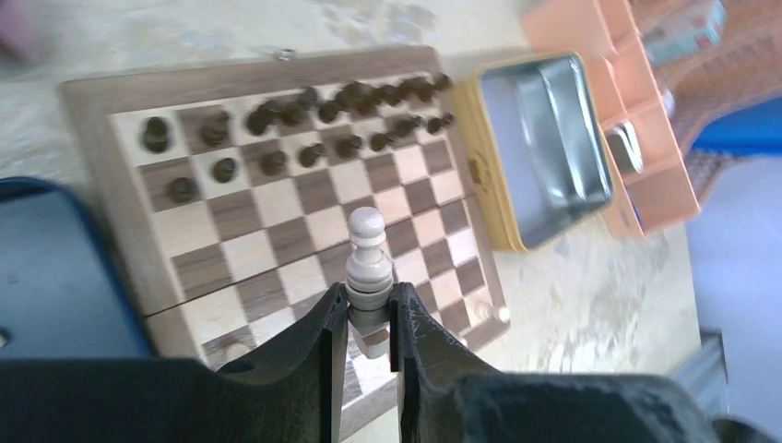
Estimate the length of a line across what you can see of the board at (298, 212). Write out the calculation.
Actual size ~ 28.6 cm
Edges: (114, 231), (473, 194)
Size in the image = sqrt((473 - 114)**2 + (231 - 194)**2) = 361 px
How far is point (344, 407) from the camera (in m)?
0.07
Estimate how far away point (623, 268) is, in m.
0.57
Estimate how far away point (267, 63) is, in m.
0.29
